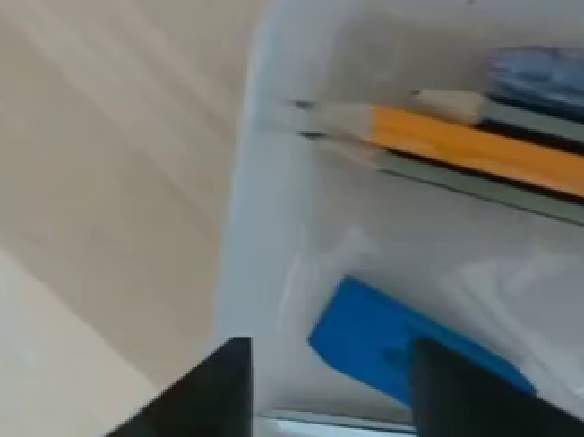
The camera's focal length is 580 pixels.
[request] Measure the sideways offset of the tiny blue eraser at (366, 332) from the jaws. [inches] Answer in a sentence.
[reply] I'd say 0.3 inches to the right.
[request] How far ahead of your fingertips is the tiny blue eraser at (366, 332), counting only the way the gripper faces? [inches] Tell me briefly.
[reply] Approx. 0.7 inches.
